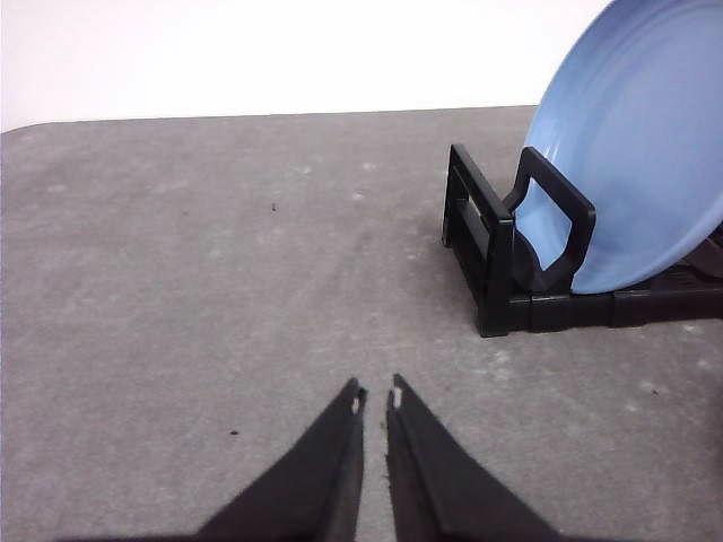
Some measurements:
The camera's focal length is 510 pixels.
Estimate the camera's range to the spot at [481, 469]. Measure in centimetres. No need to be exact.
Approximately 8 cm
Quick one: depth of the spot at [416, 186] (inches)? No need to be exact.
Approximately 20 in
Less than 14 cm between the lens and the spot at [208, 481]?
Nope
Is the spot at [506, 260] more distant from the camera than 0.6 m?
Nope
